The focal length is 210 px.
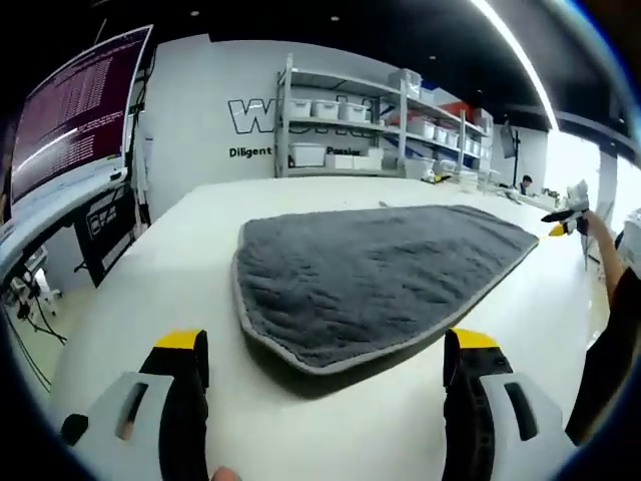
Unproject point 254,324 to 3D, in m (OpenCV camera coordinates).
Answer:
(-0.052, 0.062, 0.144)

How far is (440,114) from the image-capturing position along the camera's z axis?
277.3cm

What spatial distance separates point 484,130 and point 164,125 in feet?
19.119

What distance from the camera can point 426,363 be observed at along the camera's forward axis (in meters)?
0.123

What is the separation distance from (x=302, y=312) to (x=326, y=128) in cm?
293.5

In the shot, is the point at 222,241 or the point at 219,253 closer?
the point at 219,253

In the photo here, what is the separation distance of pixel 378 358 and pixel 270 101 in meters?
2.883

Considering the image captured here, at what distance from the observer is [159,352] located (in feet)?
0.217

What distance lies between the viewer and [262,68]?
6.517 ft

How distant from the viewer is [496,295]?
190 mm

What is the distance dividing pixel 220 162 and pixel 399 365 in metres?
2.712

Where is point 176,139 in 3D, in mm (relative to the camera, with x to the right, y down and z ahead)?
(-1742, -1180, 1839)

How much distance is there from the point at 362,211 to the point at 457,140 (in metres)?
3.736

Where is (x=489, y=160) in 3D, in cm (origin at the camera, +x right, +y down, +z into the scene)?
(390.7, -188.9, 366.7)

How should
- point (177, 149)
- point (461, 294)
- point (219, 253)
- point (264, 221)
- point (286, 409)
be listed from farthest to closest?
point (177, 149), point (264, 221), point (219, 253), point (461, 294), point (286, 409)

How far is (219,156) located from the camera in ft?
7.280

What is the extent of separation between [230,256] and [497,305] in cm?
33.7

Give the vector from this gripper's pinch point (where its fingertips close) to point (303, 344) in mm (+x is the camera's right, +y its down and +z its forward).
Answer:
(-12, 23, 13)

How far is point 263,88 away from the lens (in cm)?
211.5

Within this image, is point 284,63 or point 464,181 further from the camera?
point 284,63

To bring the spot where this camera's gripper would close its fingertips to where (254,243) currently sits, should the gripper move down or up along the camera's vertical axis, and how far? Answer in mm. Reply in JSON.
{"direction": "up", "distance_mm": 47}

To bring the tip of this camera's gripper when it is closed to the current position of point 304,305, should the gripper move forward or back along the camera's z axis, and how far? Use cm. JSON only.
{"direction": "forward", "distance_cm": 5.1}

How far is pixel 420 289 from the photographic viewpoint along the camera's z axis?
7.85 inches

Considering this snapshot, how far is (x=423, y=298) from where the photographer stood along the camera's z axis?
0.187m

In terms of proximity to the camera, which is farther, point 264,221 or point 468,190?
point 468,190

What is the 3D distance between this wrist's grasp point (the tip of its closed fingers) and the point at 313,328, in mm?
33

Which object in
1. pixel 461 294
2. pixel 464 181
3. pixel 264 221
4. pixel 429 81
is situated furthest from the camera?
pixel 429 81
